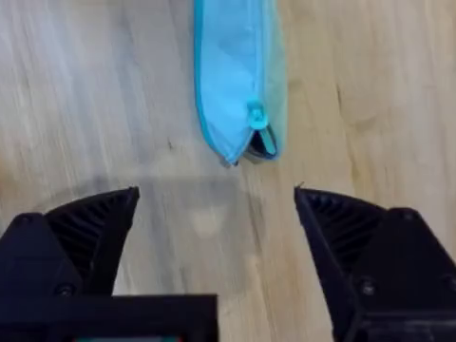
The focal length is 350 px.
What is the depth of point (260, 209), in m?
0.405
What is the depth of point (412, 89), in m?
0.439
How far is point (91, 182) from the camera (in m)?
0.370
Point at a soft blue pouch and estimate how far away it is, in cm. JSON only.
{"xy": [239, 52], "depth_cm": 31.7}
